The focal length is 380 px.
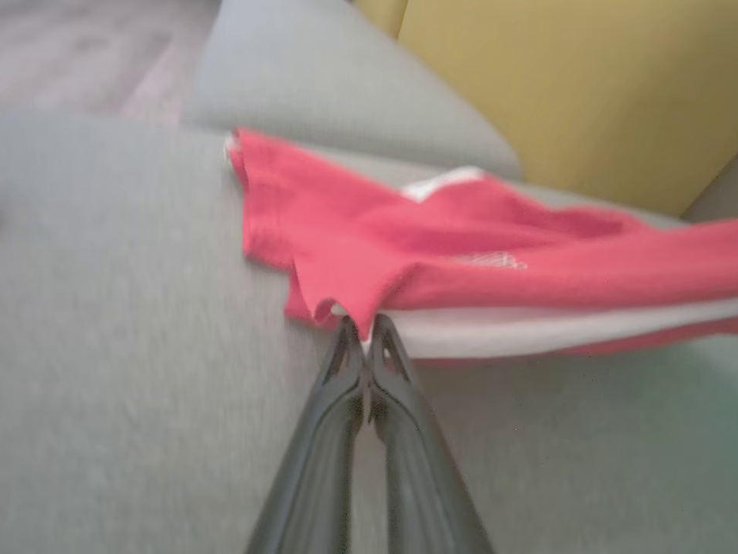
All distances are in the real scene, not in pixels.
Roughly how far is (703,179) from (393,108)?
569mm

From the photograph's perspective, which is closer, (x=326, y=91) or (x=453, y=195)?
(x=453, y=195)

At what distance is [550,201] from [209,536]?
0.411m

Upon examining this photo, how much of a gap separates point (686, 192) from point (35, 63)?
1880 millimetres

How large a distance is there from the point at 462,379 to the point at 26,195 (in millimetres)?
257

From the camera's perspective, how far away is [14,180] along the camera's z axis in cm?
21.2

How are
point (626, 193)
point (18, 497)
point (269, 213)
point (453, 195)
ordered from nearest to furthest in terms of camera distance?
point (18, 497)
point (269, 213)
point (453, 195)
point (626, 193)

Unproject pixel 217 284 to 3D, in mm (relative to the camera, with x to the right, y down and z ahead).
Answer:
(-76, 4, 188)

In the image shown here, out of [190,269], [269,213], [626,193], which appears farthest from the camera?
[626,193]

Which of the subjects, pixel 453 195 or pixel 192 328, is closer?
pixel 192 328

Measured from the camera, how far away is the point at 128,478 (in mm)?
119

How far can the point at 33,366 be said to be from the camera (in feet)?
0.444

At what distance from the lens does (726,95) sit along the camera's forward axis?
549 millimetres

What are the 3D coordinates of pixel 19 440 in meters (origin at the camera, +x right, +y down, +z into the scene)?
(-0.117, 0.055, 0.117)

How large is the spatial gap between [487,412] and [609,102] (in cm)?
61.0

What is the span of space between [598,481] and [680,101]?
2.053 ft

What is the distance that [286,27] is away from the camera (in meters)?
0.796

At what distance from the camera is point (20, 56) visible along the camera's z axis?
123.4 cm

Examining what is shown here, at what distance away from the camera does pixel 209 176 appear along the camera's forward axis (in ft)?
0.863

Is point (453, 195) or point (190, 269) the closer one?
point (190, 269)

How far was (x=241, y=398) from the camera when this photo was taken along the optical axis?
14.8 cm

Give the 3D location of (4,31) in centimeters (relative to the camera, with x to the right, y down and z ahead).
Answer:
(-139.8, -94.6, 137.3)

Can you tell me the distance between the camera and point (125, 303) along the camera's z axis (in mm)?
166
